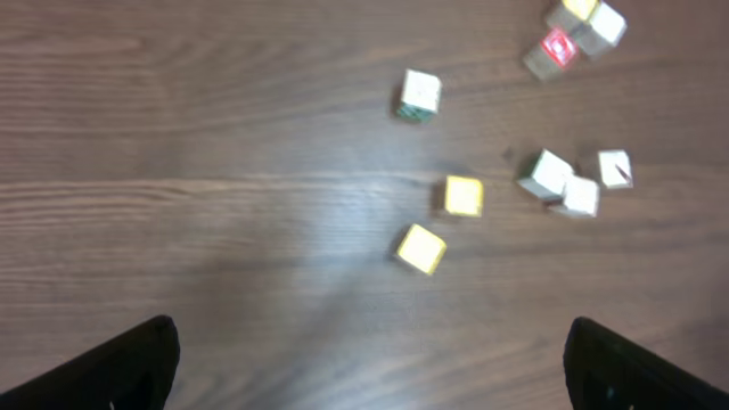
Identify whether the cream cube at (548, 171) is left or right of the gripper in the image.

The answer is right.

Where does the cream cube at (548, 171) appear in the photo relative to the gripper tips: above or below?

In the photo, the cream cube at (548, 171) is above the gripper tips.

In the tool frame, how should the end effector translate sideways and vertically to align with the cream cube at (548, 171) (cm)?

The alignment correction needed for the cream cube at (548, 171) in the tool frame is 16.3 cm right and 4.5 cm down.

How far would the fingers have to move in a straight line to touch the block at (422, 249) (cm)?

The fingertips are 21.2 cm from the block at (422, 249).

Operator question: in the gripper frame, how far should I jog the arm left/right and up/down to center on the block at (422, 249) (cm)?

The alignment correction needed for the block at (422, 249) in the gripper's frame is 4.6 cm right and 9.3 cm down.

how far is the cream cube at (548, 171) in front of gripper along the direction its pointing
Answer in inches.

Estimated 9.4 in.

